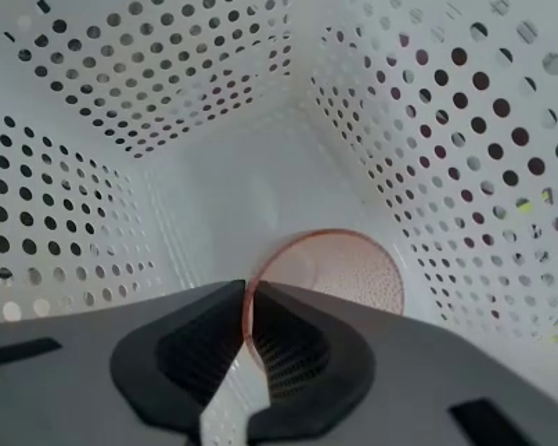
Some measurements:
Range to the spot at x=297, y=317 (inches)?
3.5 inches
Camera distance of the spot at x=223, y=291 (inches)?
4.0 inches
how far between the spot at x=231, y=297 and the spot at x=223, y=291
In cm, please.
0.5 centimetres
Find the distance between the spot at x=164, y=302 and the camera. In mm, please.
86 millimetres
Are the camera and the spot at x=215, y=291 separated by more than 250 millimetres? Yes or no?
No
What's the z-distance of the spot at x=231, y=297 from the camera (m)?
0.101 metres
